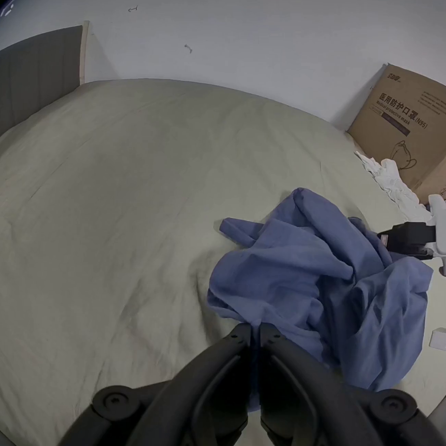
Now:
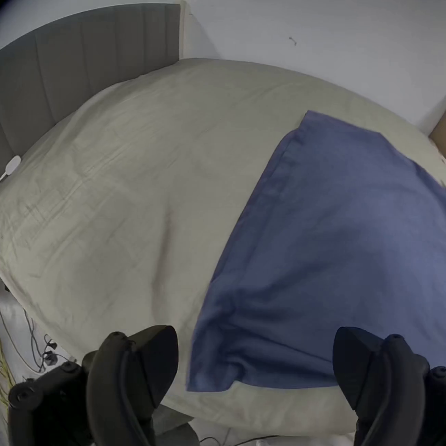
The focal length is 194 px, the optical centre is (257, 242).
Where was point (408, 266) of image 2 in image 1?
hidden
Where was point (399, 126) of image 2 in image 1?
[301, 125]
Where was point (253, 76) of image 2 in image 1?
[125, 99]
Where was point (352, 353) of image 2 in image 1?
on the gripper
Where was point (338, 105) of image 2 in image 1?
[209, 115]
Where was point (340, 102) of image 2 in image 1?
[217, 111]
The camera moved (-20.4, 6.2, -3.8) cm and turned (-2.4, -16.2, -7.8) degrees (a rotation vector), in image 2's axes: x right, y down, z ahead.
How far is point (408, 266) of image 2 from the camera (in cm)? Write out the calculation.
In image 1: hidden, so can't triangulate
Depth by eye ~ 20.1 cm
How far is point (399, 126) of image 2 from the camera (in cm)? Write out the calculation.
In image 1: (301, 125)
Lens distortion: too large to triangulate
Depth by eye ~ 57.3 cm
